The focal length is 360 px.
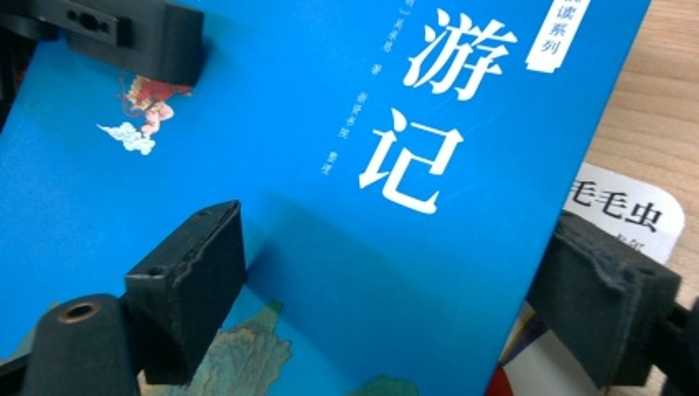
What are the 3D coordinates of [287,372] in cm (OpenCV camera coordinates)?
(-1.7, 4.8, 9.8)

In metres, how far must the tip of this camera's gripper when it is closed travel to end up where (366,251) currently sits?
0.017

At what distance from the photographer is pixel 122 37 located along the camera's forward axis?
0.334 feet

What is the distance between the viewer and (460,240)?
0.299 feet

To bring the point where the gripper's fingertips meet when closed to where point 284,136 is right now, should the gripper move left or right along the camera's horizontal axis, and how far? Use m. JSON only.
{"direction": "left", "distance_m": 0.029}

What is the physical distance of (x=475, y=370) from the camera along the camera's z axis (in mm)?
85

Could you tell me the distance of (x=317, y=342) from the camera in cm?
9.7

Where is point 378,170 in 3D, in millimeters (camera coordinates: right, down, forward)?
(8, -8, 102)

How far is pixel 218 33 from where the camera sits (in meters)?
0.121

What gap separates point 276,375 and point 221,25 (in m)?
0.113

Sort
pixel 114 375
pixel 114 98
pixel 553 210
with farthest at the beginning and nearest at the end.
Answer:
pixel 114 98 → pixel 553 210 → pixel 114 375

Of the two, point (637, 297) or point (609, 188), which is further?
point (609, 188)

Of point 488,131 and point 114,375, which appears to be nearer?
point 114,375

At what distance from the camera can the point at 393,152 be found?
0.102 meters

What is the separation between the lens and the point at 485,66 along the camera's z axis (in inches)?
3.86

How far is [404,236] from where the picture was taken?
0.314 ft

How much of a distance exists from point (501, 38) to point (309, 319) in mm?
94

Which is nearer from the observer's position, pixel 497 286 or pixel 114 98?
pixel 497 286

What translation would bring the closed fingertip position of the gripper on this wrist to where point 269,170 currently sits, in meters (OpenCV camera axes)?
(-0.034, -0.015, 0.000)

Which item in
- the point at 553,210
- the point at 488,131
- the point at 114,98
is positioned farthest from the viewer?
the point at 114,98

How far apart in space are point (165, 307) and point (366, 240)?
0.054m

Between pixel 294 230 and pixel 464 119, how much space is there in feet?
0.188

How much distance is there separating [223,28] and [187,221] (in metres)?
0.075

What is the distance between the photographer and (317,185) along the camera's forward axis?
10.7 centimetres

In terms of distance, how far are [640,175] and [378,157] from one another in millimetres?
86

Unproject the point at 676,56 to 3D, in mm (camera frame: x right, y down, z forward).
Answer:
(114, -49, 124)

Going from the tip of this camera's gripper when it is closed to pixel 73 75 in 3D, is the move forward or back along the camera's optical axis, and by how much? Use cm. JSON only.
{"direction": "forward", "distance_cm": 2.7}
